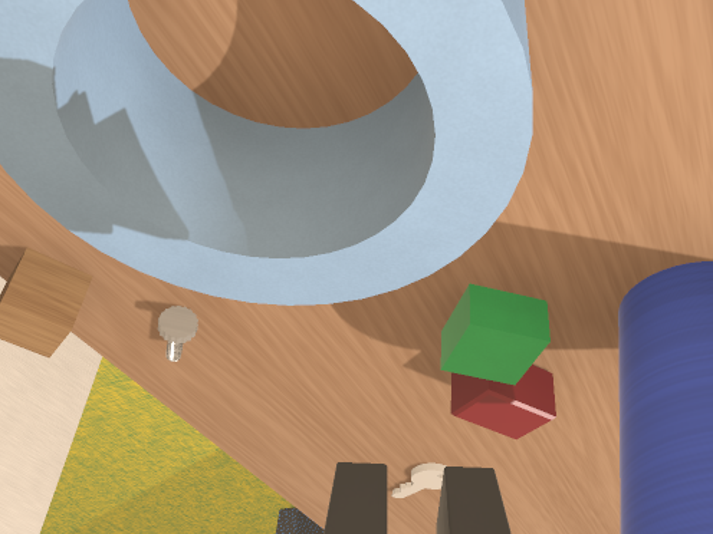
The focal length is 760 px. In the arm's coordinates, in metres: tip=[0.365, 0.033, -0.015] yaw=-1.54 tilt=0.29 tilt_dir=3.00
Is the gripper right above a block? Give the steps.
Block: pixel (495, 335)
Going straight down, the gripper lands at: (423, 244)
Offset right in the image ~ 0.030 m
Offset up in the image ~ -0.078 m
Image right, in the arm's axes = (cos(yaw), sin(yaw)) = (cos(-1.54), sin(-1.54)) = (0.031, -1.000)
Image up, in the arm's axes = (-sin(yaw), cos(yaw)) = (1.000, 0.031)
Move = offset right * image right + offset up * image up = 0.030 * (0.031, -1.000) + (-0.078) * (1.000, 0.031) = (-0.077, -0.032) m
Goal = tip + move = (0.365, 0.033) + (-0.077, -0.032) = (0.288, 0.001) m
Distance to move = sqrt((-0.077)**2 + (-0.032)**2) = 0.083 m
Lined up (within 0.02 m)? 0.083 >= 0.02, so no
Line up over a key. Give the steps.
Key: pixel (421, 480)
Going straight down, the gripper lands at: (423, 244)
Offset right in the image ~ 0.016 m
Offset up in the image ~ -0.227 m
Image right, in the arm's axes = (cos(yaw), sin(yaw)) = (cos(-1.54), sin(-1.54)) = (0.031, -1.000)
Image up, in the arm's axes = (-sin(yaw), cos(yaw)) = (1.000, 0.031)
Move = offset right * image right + offset up * image up = 0.016 * (0.031, -1.000) + (-0.227) * (1.000, 0.031) = (-0.227, -0.023) m
Goal = tip + move = (0.365, 0.033) + (-0.227, -0.023) = (0.138, 0.010) m
Distance to move = sqrt((-0.227)**2 + (-0.023)**2) = 0.228 m
Lined up before the move (within 0.02 m)? 0.228 >= 0.02, so no
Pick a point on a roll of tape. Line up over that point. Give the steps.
Roll of tape: pixel (224, 168)
Going straight down, the gripper lands at: (423, 244)
Offset right in the image ~ -0.052 m
Offset up in the image ~ -0.006 m (as if seen from straight overhead; perspective puts the point's pixel above the landing spot)
Image right, in the arm's axes = (cos(yaw), sin(yaw)) = (cos(-1.54), sin(-1.54)) = (0.031, -1.000)
Image up, in the arm's axes = (-sin(yaw), cos(yaw)) = (1.000, 0.031)
Move = offset right * image right + offset up * image up = -0.052 * (0.031, -1.000) + (-0.006) * (1.000, 0.031) = (-0.008, 0.052) m
Goal = tip + move = (0.365, 0.033) + (-0.008, 0.052) = (0.357, 0.085) m
Distance to move = sqrt((-0.008)**2 + 0.052**2) = 0.053 m
Lined up before the move (within 0.02 m)? 0.053 >= 0.02, so no
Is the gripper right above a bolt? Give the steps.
Bolt: pixel (177, 329)
Going straight down, the gripper lands at: (423, 244)
Offset right in the image ~ -0.083 m
Offset up in the image ~ -0.098 m
Image right, in the arm's axes = (cos(yaw), sin(yaw)) = (cos(-1.54), sin(-1.54)) = (0.031, -1.000)
Image up, in the arm's axes = (-sin(yaw), cos(yaw)) = (1.000, 0.031)
Move = offset right * image right + offset up * image up = -0.083 * (0.031, -1.000) + (-0.098) * (1.000, 0.031) = (-0.101, 0.080) m
Goal = tip + move = (0.365, 0.033) + (-0.101, 0.080) = (0.264, 0.113) m
Distance to move = sqrt((-0.101)**2 + 0.080**2) = 0.129 m
Lined up (within 0.02 m)? 0.129 >= 0.02, so no
